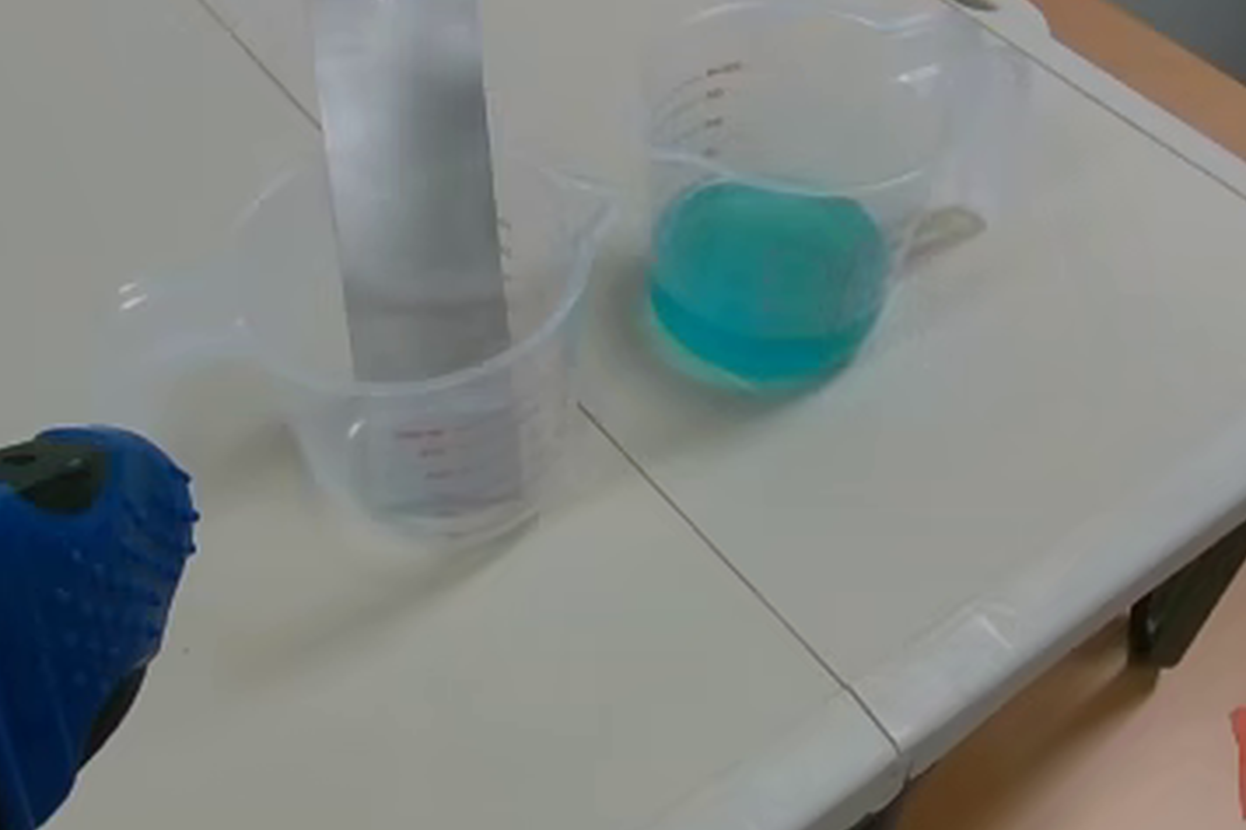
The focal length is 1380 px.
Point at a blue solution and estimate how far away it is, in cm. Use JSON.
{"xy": [768, 278], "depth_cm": 40.7}
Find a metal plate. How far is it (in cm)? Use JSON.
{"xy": [414, 215], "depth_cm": 37.2}
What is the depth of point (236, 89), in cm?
52.7
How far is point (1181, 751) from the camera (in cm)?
61.0
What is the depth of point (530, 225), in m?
0.484
